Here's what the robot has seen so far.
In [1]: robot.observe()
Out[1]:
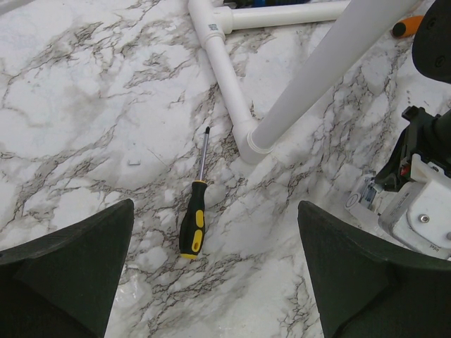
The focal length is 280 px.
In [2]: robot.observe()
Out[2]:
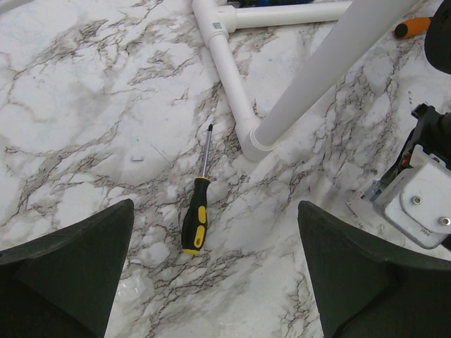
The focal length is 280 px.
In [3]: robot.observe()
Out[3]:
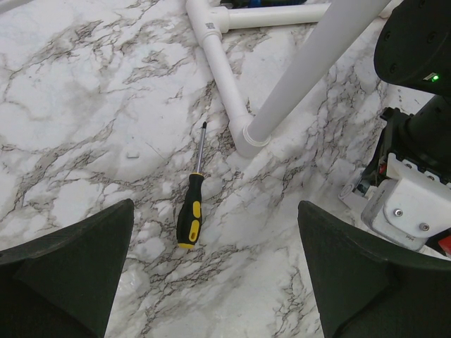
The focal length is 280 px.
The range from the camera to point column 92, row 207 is 30.0 cm.
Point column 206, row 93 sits 37.1 cm from the camera.
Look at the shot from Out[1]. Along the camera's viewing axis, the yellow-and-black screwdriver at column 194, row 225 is 28.8 cm out.
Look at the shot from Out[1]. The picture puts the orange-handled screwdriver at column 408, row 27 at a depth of 44.4 cm.
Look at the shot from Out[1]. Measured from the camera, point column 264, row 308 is 30.3 cm away.
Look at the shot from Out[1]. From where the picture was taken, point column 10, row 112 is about 30.7 cm away.
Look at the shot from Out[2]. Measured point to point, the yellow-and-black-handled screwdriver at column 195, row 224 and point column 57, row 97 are 22.2 cm apart.
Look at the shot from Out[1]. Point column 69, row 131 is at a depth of 31.4 cm.
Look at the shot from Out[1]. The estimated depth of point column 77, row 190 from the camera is 29.8 cm.
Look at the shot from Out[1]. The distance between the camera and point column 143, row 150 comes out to 32.5 cm.
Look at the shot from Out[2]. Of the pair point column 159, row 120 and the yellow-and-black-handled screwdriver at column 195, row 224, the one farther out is point column 159, row 120.
